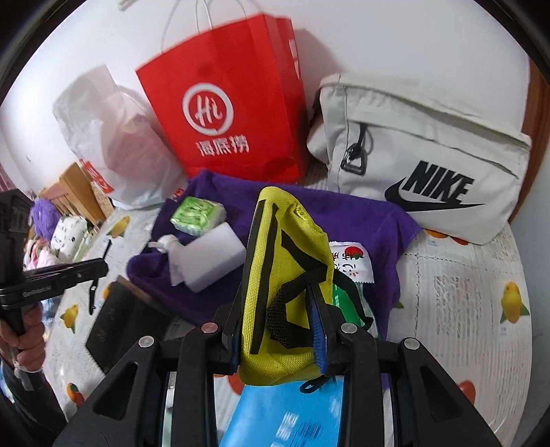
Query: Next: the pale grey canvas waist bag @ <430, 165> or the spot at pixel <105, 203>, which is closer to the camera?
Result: the pale grey canvas waist bag @ <430, 165>
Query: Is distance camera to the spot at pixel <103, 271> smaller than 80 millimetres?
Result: no
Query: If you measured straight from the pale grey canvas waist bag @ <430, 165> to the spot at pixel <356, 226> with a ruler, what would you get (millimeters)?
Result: 123 millimetres
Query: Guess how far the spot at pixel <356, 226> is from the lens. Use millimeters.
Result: 260 millimetres
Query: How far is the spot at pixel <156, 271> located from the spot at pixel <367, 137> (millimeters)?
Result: 339 millimetres
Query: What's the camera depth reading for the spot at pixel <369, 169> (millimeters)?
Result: 230 millimetres
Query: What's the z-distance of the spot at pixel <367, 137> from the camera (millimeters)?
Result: 216 millimetres
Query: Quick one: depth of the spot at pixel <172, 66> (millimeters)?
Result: 199 millimetres
